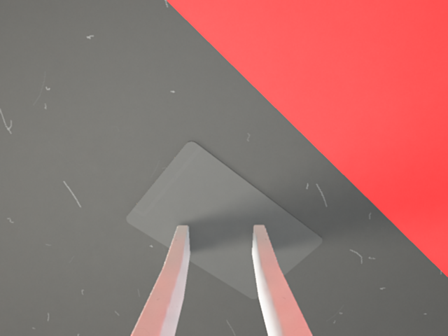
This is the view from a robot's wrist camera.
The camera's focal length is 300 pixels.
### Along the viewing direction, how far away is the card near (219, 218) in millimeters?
145 mm

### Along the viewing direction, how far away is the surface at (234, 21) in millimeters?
111 mm

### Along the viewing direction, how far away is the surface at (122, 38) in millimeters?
113 mm

